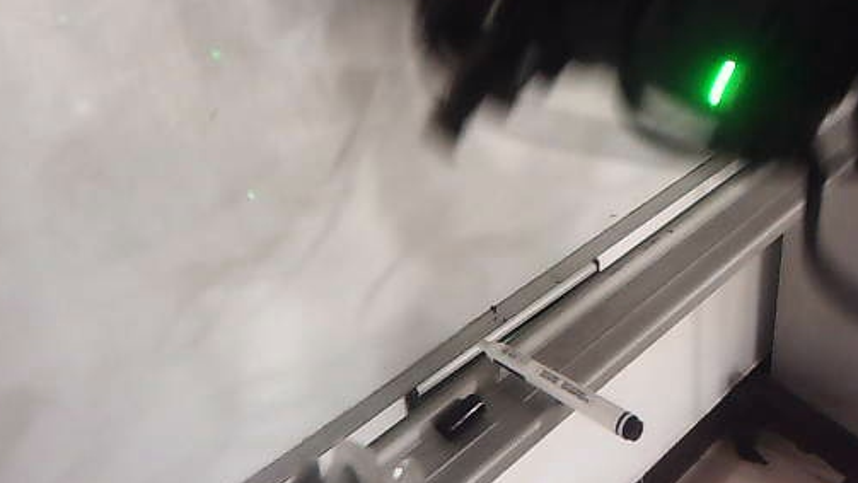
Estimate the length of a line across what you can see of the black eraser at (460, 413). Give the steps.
Real span ≈ 3.5 cm
Edges: (440, 434), (478, 396)
Span in pixels = √((478 − 440)² + (434 − 396)²) = 54 px
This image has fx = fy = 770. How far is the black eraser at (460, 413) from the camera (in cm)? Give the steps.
Distance = focal length × real span ÷ span in pixels = 770 × 3.5 ÷ 54 = 49.9 cm
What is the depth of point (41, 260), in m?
0.316
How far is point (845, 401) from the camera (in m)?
1.507
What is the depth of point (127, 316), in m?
0.351
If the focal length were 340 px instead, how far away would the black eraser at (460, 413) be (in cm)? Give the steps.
Distance = focal length × real span ÷ span in pixels = 340 × 3.5 ÷ 54 = 22.0 cm
